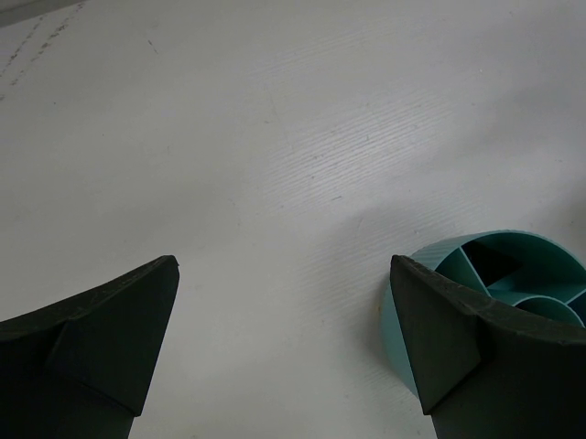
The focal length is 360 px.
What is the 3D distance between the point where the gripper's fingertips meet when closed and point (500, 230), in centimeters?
18.2

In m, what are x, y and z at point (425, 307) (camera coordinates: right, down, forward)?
(0.040, 0.026, 0.111)

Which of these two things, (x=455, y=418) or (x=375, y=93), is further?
(x=375, y=93)

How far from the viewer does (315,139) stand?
0.343 m

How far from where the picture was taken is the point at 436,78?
360 mm

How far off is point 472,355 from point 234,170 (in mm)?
281

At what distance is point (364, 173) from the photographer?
1.125 feet

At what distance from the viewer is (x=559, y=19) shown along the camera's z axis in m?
0.380

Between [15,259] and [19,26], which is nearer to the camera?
[15,259]

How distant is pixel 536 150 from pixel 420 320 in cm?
33.6

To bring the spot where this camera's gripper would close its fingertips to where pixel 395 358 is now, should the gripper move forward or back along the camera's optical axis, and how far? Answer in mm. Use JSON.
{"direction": "forward", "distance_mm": 127}

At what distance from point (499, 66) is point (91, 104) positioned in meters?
0.407

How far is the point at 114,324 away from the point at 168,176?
0.810 feet

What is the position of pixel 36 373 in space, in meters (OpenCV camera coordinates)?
(-0.051, 0.029, 0.070)

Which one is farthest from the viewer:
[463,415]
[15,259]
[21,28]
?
[21,28]

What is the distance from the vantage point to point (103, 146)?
325 millimetres

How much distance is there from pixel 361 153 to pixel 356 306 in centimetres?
14.5

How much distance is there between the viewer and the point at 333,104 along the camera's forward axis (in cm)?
34.8

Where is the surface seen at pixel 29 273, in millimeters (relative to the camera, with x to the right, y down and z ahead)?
(-231, 42, 308)

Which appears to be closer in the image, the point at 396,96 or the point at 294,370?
the point at 294,370

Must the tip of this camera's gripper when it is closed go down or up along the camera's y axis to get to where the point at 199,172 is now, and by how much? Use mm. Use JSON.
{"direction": "up", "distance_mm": 64}

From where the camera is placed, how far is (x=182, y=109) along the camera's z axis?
0.335m

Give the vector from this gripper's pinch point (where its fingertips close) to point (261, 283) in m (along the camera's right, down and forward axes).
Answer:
(-0.025, 0.037, 0.174)

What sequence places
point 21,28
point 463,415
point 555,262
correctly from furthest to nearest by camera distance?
1. point 21,28
2. point 555,262
3. point 463,415

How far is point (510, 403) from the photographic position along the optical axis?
0.225ft

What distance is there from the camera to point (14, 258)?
12.12 inches

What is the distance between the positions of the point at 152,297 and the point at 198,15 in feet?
1.060
